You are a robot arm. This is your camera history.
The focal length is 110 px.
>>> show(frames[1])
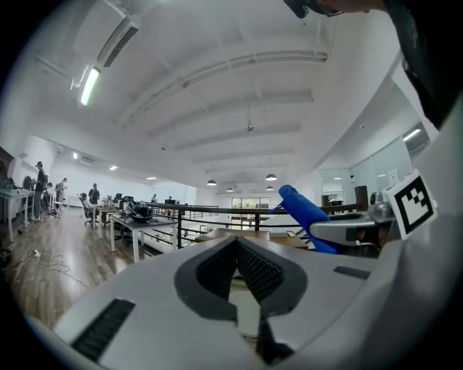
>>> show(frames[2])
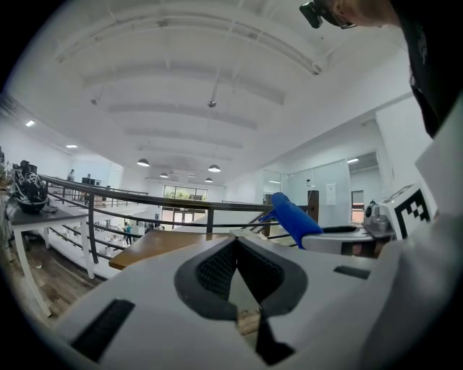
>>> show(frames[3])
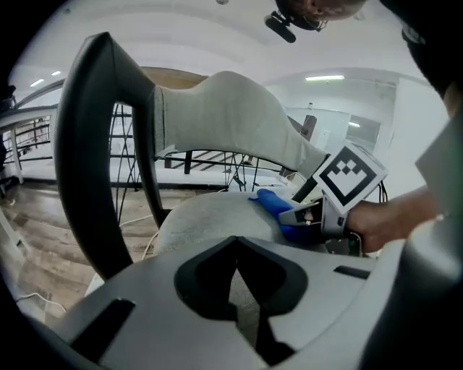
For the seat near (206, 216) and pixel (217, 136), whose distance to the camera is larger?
pixel (217, 136)

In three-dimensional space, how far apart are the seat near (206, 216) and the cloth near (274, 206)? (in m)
0.15

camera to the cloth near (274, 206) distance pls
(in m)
0.23

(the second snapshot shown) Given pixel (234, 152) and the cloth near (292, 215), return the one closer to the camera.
cloth near (292, 215)

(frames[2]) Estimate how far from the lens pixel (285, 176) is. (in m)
4.62

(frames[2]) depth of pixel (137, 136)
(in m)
3.39

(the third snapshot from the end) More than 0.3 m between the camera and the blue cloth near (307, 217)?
No

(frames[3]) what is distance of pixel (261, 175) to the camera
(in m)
1.54

